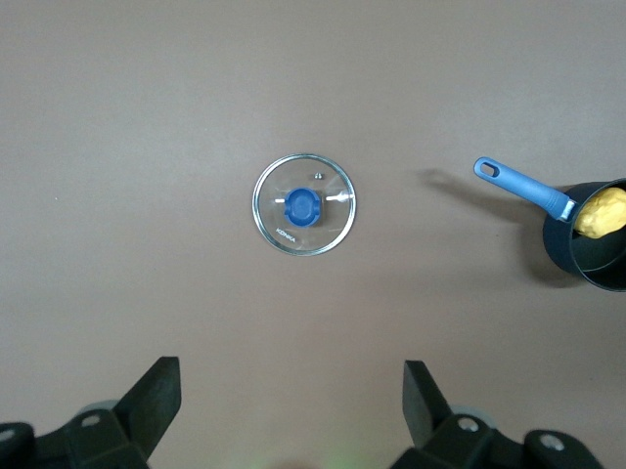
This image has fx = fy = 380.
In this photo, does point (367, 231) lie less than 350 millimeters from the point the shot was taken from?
No
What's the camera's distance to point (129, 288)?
670 millimeters
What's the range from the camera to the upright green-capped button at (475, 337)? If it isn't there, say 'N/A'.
N/A
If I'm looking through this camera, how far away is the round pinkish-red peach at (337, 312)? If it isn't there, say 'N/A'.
N/A
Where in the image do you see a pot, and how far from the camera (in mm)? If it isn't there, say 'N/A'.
(592, 256), 633 millimeters
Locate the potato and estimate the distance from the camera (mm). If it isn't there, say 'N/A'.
(602, 211), 574 millimeters
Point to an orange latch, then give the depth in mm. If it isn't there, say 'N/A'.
N/A
